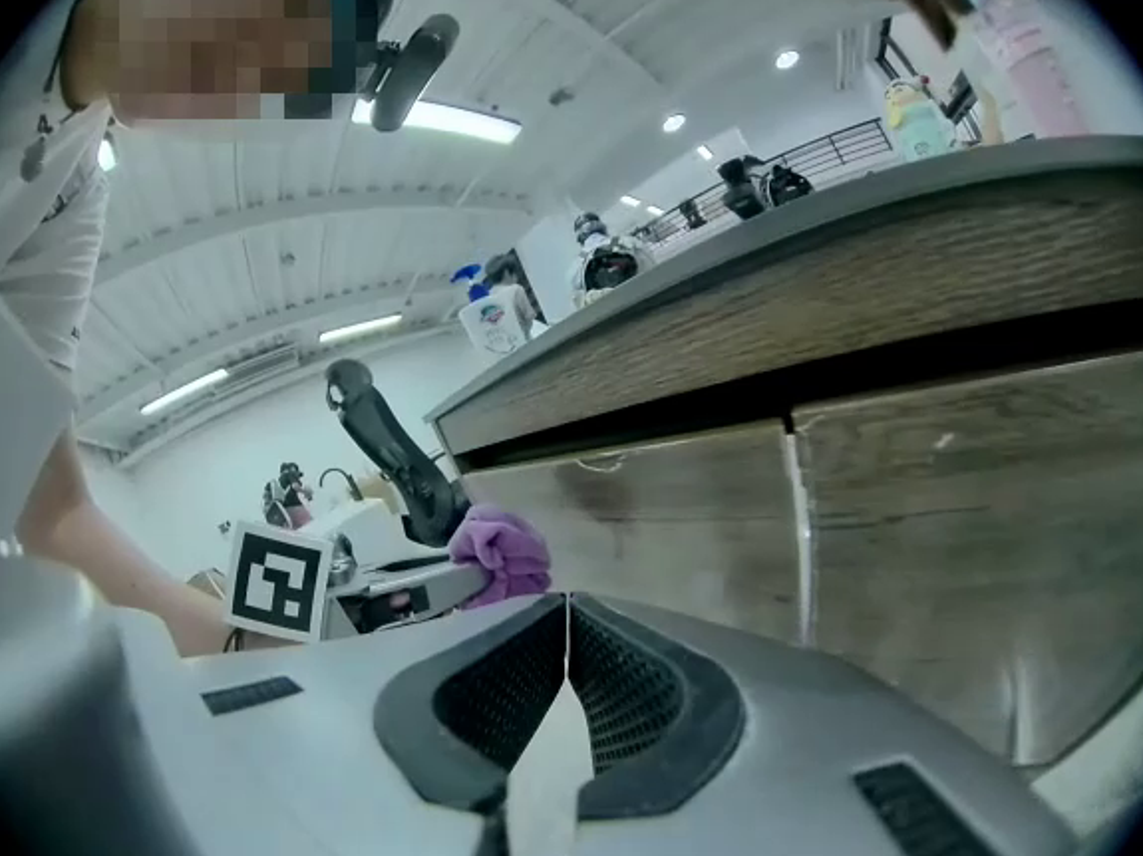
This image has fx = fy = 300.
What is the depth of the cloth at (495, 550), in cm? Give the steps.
Actual span ≈ 7.9 cm
Edges: (452, 560), (544, 539)
Span in pixels = sqrt((544 - 452)^2 + (560 - 539)^2) = 94 px
Depth = focal length * actual span / span in pixels = 300 * 7.9 / 94 = 25.2 cm
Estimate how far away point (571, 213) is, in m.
2.755
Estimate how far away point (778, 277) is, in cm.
10.4
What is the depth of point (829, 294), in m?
0.093
